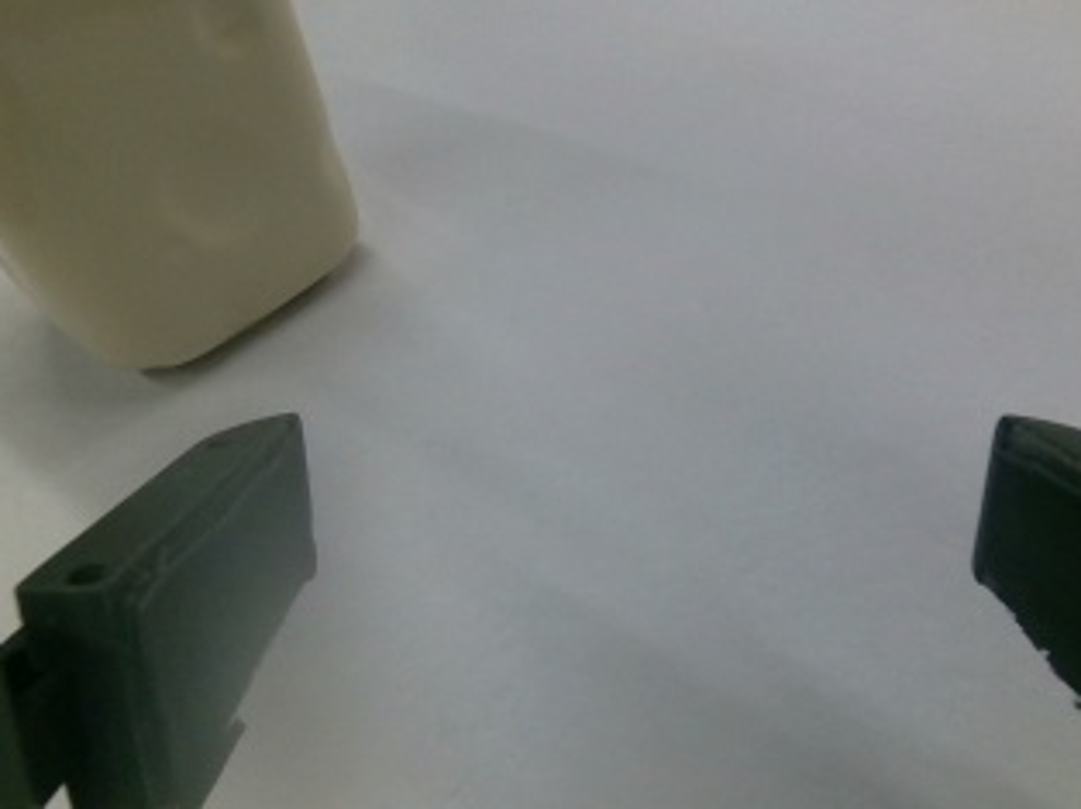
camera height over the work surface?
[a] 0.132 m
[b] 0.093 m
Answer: [a]
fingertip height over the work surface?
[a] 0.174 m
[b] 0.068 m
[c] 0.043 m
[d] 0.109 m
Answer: [c]
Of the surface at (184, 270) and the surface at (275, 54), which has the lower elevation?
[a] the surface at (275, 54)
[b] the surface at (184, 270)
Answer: [b]
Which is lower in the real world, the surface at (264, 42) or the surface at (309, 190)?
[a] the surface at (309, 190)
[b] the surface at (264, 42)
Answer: [a]
